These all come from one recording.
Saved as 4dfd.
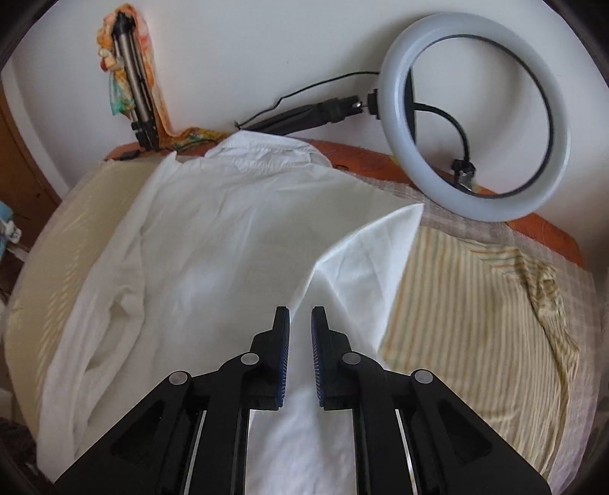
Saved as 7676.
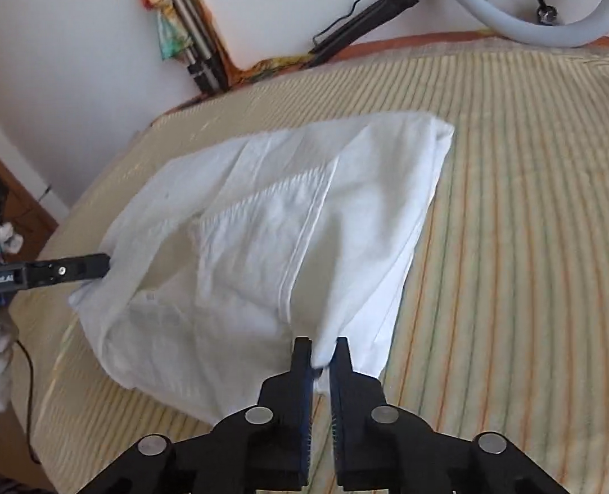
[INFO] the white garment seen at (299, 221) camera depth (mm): 141
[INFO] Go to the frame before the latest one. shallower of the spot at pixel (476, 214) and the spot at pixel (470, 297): spot at pixel (470, 297)
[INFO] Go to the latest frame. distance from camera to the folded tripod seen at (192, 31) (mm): 481
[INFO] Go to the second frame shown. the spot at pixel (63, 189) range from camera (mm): 1339
